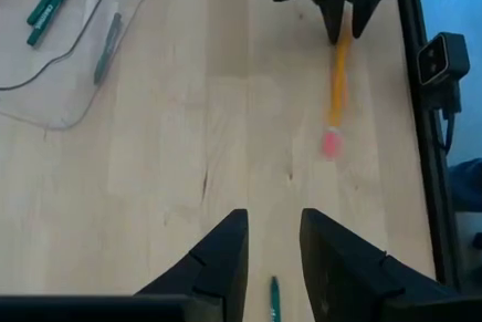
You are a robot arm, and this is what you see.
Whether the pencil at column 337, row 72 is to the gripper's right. Yes.
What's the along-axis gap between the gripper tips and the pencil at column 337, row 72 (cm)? 32.8
